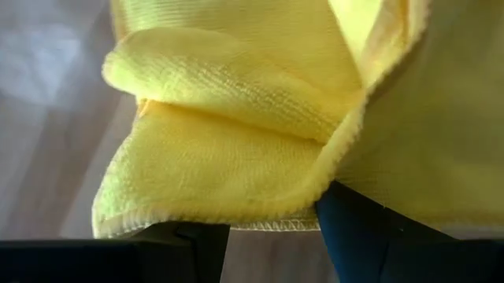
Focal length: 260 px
Question: Work out how the tool tip must move in its own frame to touch the yellow towel at (250, 75). Answer in a sentence.
Answer: Travel 11 millimetres to the left, 46 millimetres up and 11 millimetres forward.

